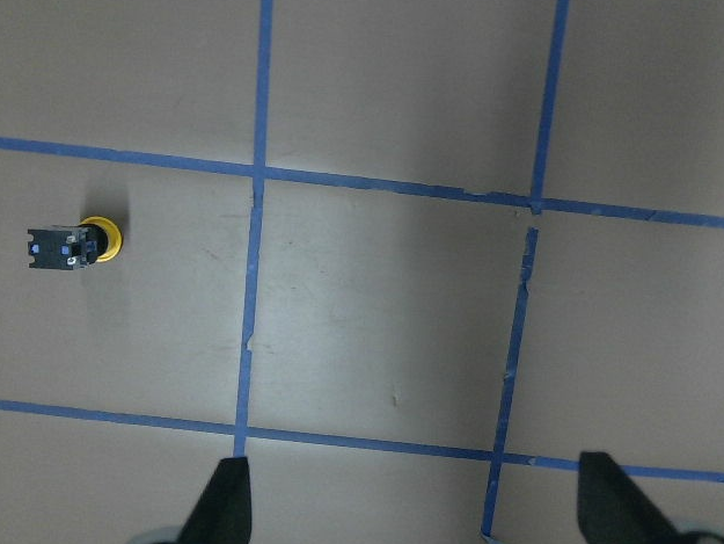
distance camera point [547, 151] approx. 18.0 inches
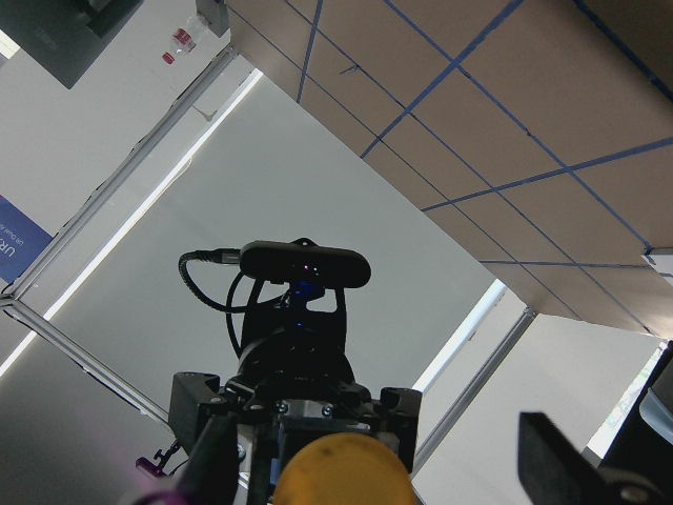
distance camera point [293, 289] approx. 12.9 inches
